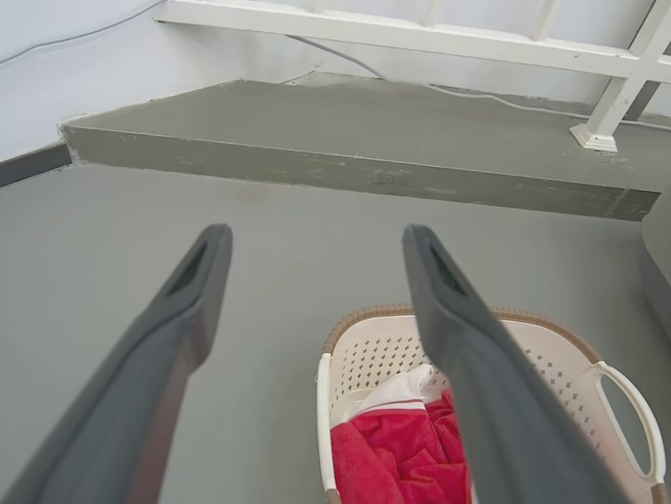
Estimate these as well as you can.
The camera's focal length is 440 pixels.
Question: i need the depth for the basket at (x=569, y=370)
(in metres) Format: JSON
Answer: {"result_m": 0.478}

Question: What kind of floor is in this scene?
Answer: It is a plain, smooth grey floor.

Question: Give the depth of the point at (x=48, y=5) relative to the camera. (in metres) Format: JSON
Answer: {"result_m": 0.558}

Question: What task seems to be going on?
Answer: The gripper seems to be reaching toward a basket of laundry, perhaps to handle the cloth or the basket.

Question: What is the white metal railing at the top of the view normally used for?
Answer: Keeping people from falling

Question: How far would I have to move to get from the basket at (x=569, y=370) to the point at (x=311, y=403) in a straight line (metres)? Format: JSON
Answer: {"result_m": 0.282}

